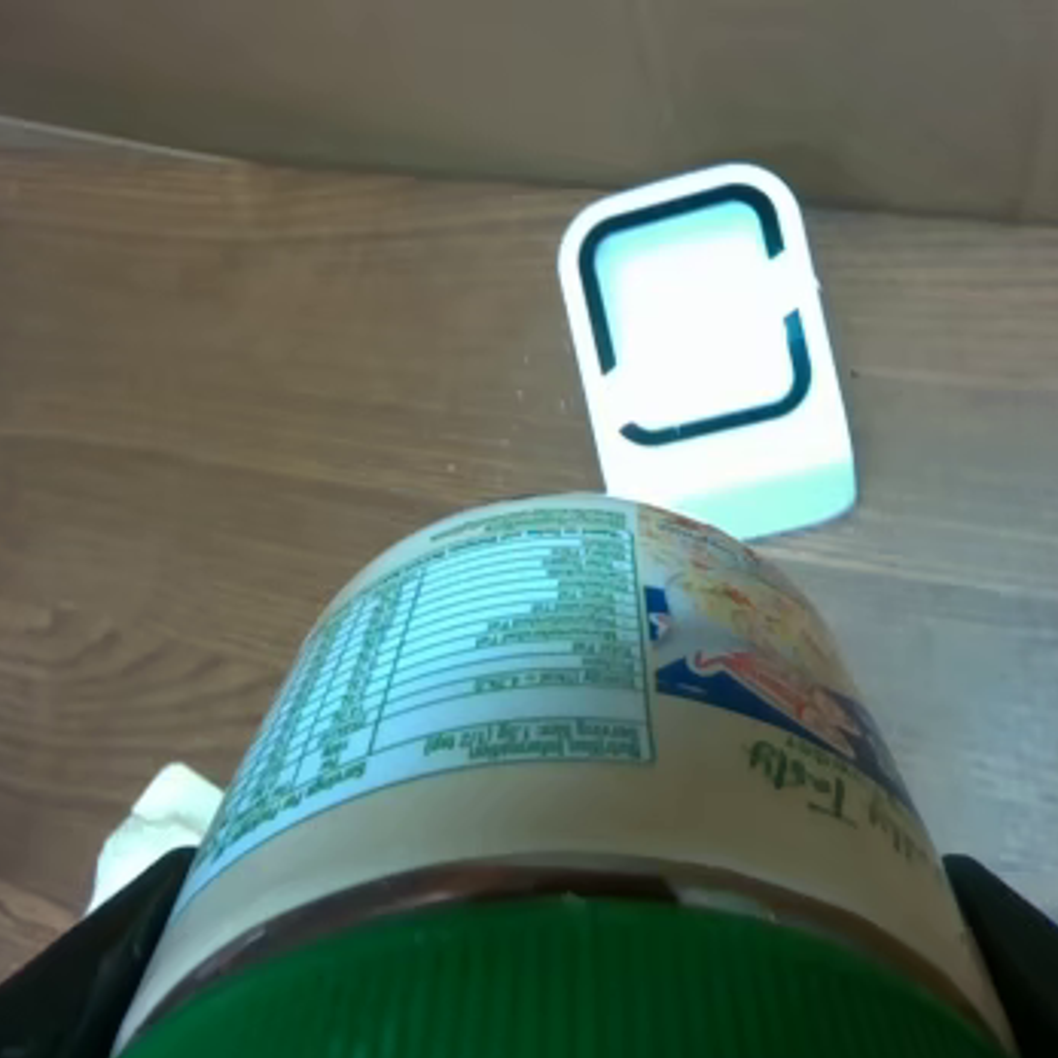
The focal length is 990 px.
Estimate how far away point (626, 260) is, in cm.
36.2
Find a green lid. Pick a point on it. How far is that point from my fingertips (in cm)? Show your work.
Where the fingertips would meet: at (599, 907), depth ≈ 9.5 cm
Green lid: at (525, 995), depth ≈ 5.8 cm
Forward = object depth - fingertip depth = 5.8 - 9.5 = -3.7 cm
Right of the fingertips ≈ -0.4 cm
Down from the fingertips ≈ -0.8 cm
Straight-line distance = √(forward² + right² + down²) = √((-3.7)² + (-0.4)² + (-0.8)²) = 3.8 cm
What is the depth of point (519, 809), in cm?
6.9
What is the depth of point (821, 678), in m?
0.092
